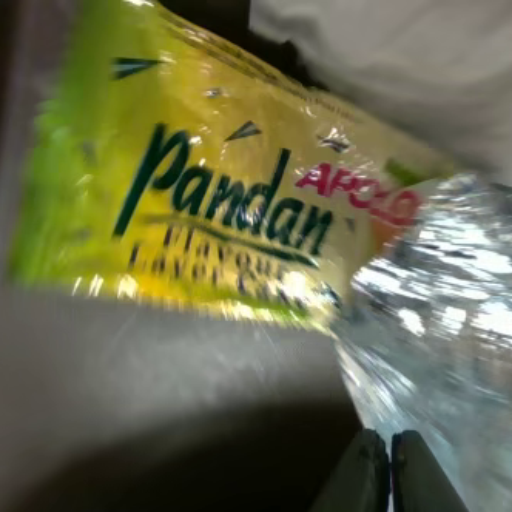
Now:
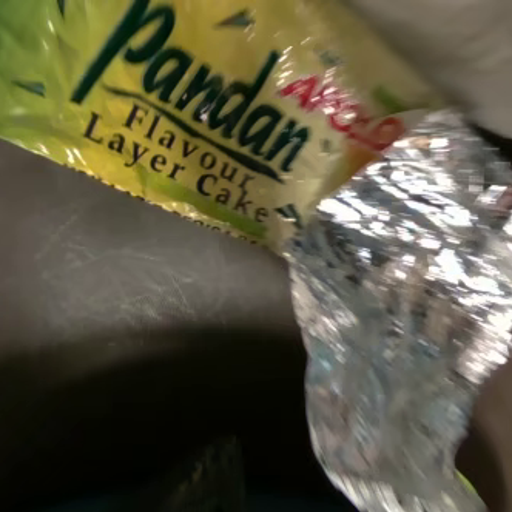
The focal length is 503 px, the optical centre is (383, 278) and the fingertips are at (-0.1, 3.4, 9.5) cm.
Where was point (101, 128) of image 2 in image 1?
[143, 253]
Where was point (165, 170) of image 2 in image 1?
[206, 275]
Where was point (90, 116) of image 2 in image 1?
[132, 245]
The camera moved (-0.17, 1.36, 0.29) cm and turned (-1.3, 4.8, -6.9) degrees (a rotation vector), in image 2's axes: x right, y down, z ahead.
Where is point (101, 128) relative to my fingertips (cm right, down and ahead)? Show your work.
Same point in image 1: (143, 253)
Lens distortion: small
Without the rotation = (143, 253) rotated by (1.3, -4.8, 6.9) degrees = (94, 208)
Shift in y = 208 - 128 = 80 px
Pixels from centre = 208 - 278 = -70 px
Depth = (focal length * move down - pixels from centre * move ahead) / shift = (503 * 1.36 - (-70) * 0.29) / 80 = (684.08 - (-20.3)) / 80 = 704.38 / 80 = 8.8 cm
Right of the camera = (x - centre x) * depth / focal length = (101 - 383) * 8.8 / 503 = -4.9 cm
Down from the camera = (y - centre y) * depth / focal length = (128 - 278) * 8.8 / 503 = -2.6 cm
Offset = (right, down, depth) - fingertips = (-4.9, -2.6, 8.8) - (-0.1, 3.4, 9.5) = (-4.8, -6.0, -0.7) cm
Between the fingers? no
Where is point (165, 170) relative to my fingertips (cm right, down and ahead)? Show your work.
Same point in image 1: (206, 275)
Lens distortion: small
Without the rotation = (206, 275) rotated by (1.3, -4.8, 6.9) degrees = (159, 239)
Shift in y = 239 - 170 = 69 px
Pixels from centre = 239 - 278 = -39 px
Depth = (focal length * move down - pixels from centre * move ahead) / shift = (503 * 1.36 - (-39) * 0.29) / 69 = (684.08 - (-11.31)) / 69 = 695.39 / 69 = 10.1 cm
Right of the camera = (x - centre x) * depth / focal length = (165 - 383) * 10.1 / 503 = -4.4 cm
Down from the camera = (y - centre y) * depth / focal length = (170 - 278) * 10.1 / 503 = -2.2 cm
Offset = (right, down, depth) - fingertips = (-4.4, -2.2, 10.1) - (-0.1, 3.4, 9.5) = (-4.3, -5.6, 0.6) cm
Between the fingers? no
